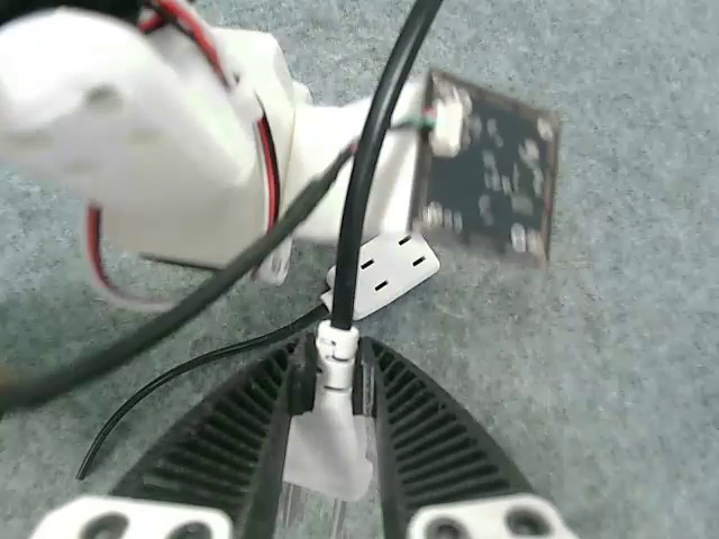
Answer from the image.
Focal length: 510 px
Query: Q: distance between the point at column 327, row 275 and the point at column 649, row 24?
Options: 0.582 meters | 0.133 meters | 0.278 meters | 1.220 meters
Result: 0.278 meters
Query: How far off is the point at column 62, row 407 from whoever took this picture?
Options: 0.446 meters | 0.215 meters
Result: 0.215 meters
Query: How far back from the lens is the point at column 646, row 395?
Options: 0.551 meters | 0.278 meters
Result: 0.278 meters
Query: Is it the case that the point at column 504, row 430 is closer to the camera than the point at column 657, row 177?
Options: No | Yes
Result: Yes
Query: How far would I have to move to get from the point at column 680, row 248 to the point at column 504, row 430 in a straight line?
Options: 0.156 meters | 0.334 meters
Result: 0.156 meters
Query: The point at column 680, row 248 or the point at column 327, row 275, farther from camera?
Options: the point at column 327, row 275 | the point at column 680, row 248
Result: the point at column 680, row 248
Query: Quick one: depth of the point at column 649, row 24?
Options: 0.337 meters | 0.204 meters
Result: 0.337 meters
